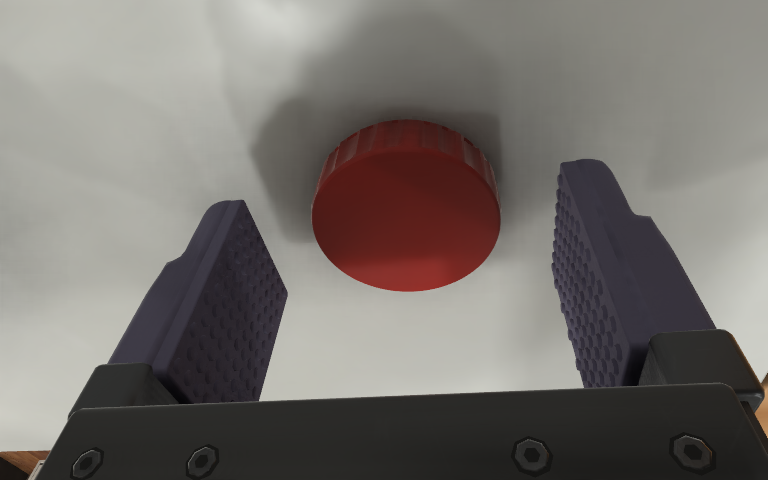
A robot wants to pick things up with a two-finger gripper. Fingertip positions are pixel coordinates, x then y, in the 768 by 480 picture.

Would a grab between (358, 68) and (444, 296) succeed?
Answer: Yes

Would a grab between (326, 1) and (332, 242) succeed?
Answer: No

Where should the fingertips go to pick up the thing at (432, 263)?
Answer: [[283, 198], [531, 208]]

